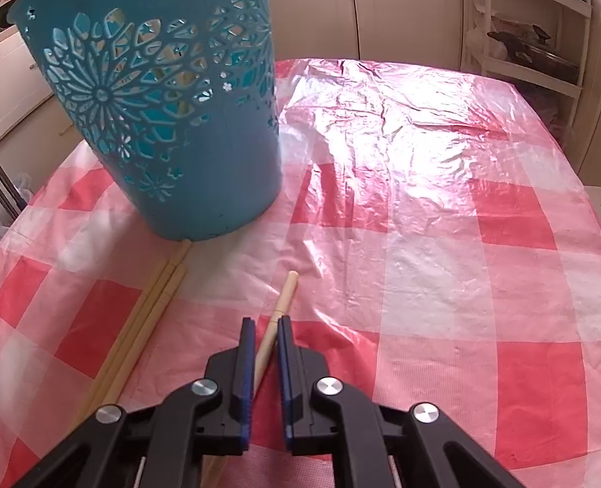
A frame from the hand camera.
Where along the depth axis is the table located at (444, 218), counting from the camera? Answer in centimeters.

16.0 centimeters

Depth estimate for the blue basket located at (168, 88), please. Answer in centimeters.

9.9 centimeters

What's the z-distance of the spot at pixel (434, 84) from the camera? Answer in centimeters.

27.6 centimeters

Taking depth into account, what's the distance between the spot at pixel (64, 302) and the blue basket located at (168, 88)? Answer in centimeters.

14.4 centimeters

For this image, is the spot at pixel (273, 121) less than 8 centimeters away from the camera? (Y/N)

N

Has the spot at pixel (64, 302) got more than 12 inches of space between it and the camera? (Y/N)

N

